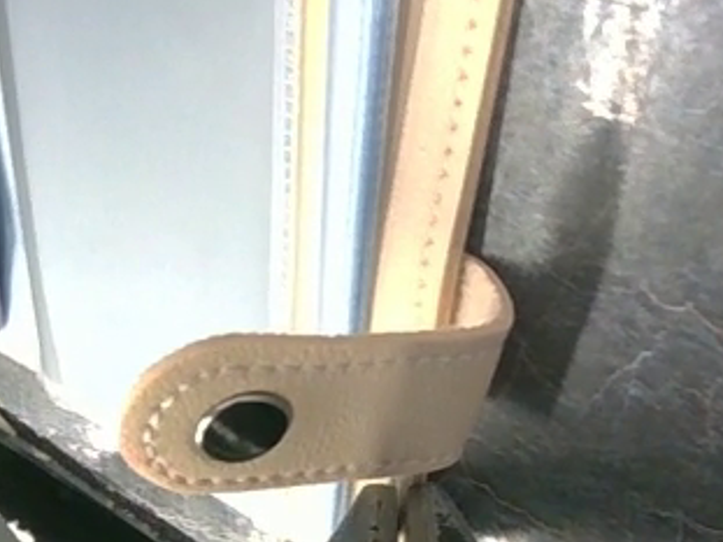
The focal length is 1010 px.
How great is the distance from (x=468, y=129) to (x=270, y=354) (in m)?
0.035

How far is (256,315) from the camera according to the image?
0.142 meters

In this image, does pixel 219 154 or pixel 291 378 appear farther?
pixel 219 154

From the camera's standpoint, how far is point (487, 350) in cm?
12.2

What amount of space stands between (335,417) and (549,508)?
0.038 meters

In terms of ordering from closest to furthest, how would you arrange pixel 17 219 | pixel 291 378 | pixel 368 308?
pixel 291 378 → pixel 368 308 → pixel 17 219

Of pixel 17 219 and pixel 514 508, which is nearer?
pixel 514 508

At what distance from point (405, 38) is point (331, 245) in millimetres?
28

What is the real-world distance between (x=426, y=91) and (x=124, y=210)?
5.4 cm

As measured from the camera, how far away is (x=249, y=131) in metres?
0.130

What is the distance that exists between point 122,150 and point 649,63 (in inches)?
2.97

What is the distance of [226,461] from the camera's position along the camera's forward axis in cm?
11.0

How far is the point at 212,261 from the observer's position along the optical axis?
0.469 ft

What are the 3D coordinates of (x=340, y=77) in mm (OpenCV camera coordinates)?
(-2, -22, 118)

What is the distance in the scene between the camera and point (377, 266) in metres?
0.130

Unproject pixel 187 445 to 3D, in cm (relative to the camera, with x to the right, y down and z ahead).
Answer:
(-1.8, 1.9, 10.7)

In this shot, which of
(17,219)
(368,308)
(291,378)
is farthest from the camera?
(17,219)

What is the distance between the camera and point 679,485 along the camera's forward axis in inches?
4.73

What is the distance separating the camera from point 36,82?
0.494 ft

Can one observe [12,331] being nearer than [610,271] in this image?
No

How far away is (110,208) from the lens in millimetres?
152

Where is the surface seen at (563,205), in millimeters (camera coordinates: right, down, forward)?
(24, -7, 117)

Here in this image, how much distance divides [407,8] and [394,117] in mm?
13
